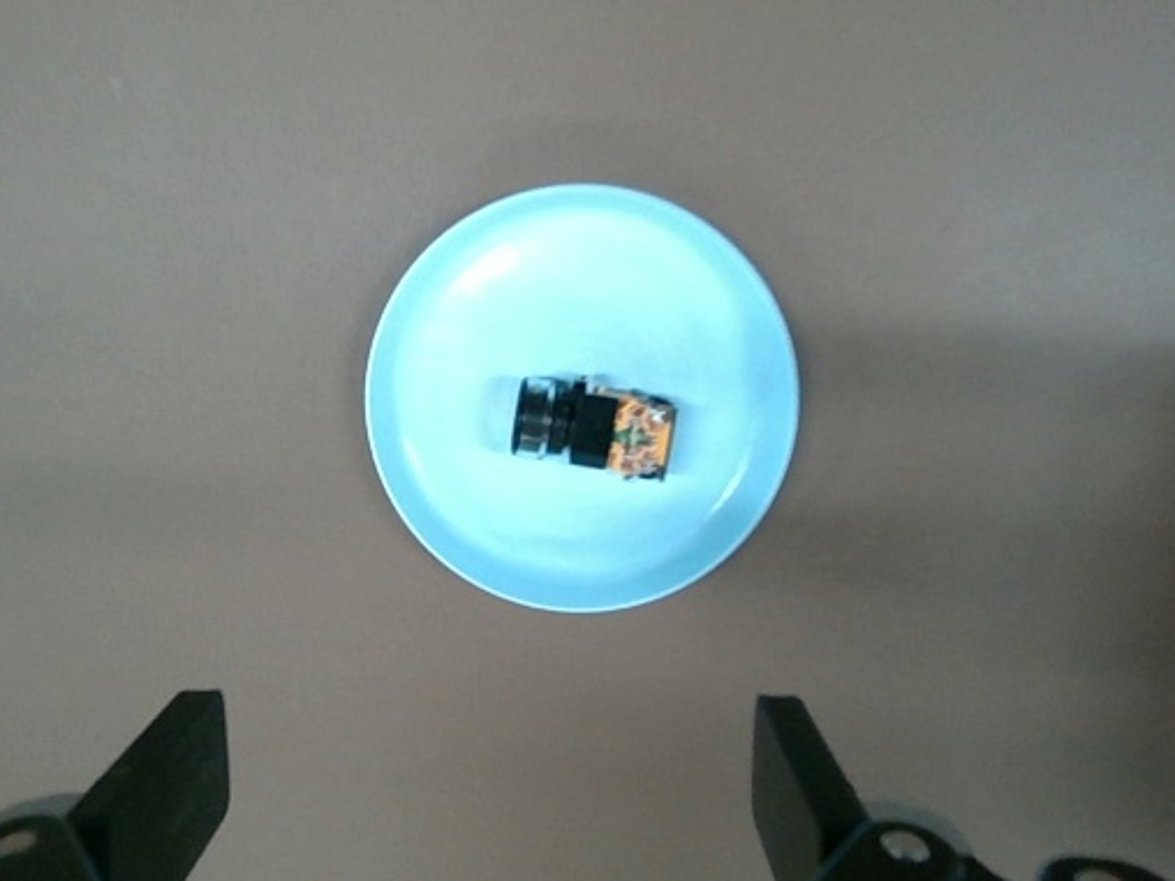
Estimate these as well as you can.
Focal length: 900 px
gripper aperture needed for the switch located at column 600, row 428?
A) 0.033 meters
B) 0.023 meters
A)
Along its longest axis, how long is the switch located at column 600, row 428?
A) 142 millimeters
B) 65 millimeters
B)
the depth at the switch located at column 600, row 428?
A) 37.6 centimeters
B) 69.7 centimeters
A)
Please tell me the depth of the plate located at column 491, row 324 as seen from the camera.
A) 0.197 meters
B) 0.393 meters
B)
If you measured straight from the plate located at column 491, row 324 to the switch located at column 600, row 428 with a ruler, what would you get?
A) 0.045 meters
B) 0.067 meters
B)
